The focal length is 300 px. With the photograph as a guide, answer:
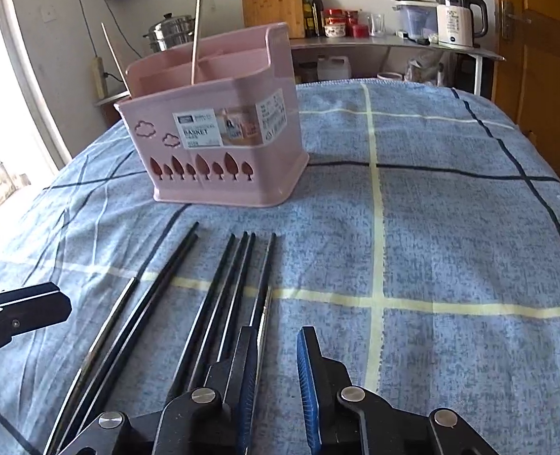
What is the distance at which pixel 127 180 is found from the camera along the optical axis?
33.4 centimetres

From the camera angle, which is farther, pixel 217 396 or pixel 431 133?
pixel 431 133

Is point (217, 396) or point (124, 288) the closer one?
point (217, 396)

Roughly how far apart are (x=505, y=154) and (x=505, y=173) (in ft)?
0.15

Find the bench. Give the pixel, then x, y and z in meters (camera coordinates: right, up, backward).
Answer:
[473, 251], at (0.128, -0.012, -0.172)

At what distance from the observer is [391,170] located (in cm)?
26.1

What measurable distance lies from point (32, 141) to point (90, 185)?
1232mm

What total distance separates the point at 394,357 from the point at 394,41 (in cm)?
123.4

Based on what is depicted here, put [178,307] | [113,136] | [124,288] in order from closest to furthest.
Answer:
[178,307], [124,288], [113,136]

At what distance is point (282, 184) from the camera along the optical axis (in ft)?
0.82

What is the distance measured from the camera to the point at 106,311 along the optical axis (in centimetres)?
18.5

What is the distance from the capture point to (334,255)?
19.2 cm

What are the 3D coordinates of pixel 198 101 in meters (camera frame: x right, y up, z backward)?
(-0.058, 0.093, -0.203)

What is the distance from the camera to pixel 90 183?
0.36 meters

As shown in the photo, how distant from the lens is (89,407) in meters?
0.13

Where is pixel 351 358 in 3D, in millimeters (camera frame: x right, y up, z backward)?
(36, -64, -137)

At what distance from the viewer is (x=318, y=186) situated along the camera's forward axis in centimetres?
25.5

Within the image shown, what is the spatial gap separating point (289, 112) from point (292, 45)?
3.378 ft
